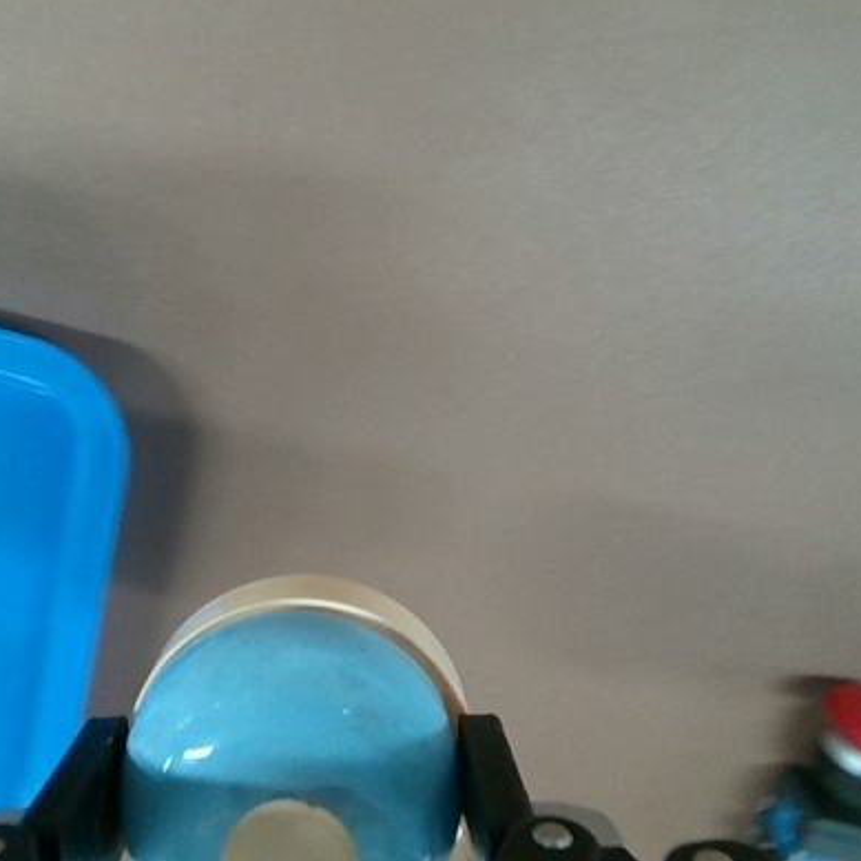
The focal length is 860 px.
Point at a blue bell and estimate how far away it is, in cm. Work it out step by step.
Pixel: (295, 724)
Endpoints: (125, 771), (459, 771)
Size in pixels = 459 - 125 = 334 px
True size ≈ 5.3 cm
Depth = focal length * true size / size in pixels = 860 * 5.3 / 334 = 13.6 cm
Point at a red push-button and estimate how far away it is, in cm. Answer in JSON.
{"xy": [853, 777], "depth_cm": 28.3}
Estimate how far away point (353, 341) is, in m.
0.28
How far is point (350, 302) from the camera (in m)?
0.28
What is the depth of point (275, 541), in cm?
30.3
